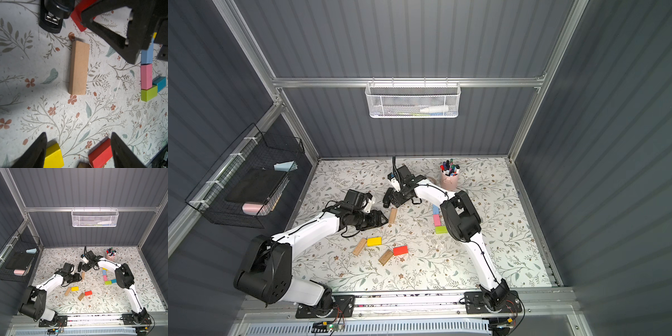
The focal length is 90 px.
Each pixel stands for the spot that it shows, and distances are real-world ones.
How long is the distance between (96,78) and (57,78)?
0.239ft

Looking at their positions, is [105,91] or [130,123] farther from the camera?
[130,123]

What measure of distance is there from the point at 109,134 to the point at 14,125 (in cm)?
18.5

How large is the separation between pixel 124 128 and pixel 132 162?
0.665ft

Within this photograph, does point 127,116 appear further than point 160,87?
No

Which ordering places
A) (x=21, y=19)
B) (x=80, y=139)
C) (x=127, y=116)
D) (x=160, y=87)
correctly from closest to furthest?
(x=21, y=19) < (x=80, y=139) < (x=127, y=116) < (x=160, y=87)

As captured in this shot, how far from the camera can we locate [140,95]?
0.27m

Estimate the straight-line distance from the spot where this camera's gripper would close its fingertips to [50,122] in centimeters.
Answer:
6.2

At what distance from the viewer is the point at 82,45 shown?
0.14 meters

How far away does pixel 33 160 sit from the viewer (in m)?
0.07

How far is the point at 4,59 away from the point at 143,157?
434 millimetres

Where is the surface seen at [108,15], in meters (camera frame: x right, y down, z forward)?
(0.045, -0.120, 0.179)

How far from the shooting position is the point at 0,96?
4.02 inches

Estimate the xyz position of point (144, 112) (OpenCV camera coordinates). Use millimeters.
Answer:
(180, 80, 293)

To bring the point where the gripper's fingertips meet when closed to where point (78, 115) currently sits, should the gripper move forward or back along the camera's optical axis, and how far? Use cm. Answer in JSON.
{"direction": "forward", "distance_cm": 6.8}

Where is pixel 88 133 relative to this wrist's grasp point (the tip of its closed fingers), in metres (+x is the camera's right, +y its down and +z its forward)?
(0.014, 0.039, 0.085)

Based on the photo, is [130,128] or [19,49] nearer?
[19,49]

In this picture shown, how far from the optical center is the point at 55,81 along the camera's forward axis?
0.447 feet

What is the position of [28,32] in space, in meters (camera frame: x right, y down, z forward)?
(-0.068, -0.059, 0.112)

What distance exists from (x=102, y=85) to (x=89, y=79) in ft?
0.11

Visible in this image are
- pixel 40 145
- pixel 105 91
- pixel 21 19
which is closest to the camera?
pixel 40 145

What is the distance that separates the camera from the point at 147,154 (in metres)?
0.33

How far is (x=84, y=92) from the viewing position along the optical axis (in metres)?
0.15

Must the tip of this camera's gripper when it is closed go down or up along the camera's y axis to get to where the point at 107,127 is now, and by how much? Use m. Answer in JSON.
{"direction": "down", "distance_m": 0.038}

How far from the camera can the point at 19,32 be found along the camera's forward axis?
10.7 centimetres

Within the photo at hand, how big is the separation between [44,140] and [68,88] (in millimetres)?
77

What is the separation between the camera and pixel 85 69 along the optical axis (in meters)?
0.15
